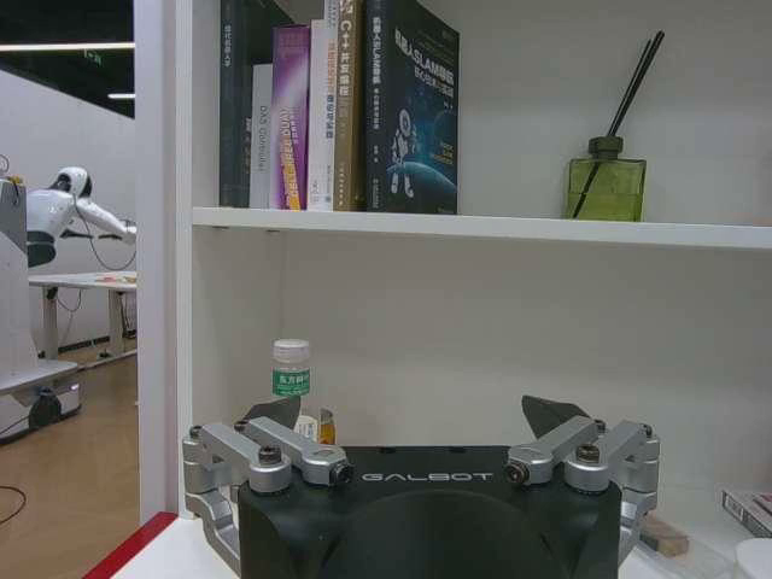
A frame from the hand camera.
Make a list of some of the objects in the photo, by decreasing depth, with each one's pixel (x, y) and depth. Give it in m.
- white table: [117, 284], 3.028 m
- green glass diffuser bottle: [603, 186], 0.594 m
- small amber bottle: [327, 423], 0.579 m
- dark blue book: [413, 57], 0.540 m
- white book: [262, 86], 0.533 m
- dark blue book: [246, 25], 0.522 m
- purple book: [290, 104], 0.520 m
- white book: [319, 159], 0.512 m
- brown book: [349, 194], 0.491 m
- white book: [331, 23], 0.486 m
- white table: [181, 551], 0.467 m

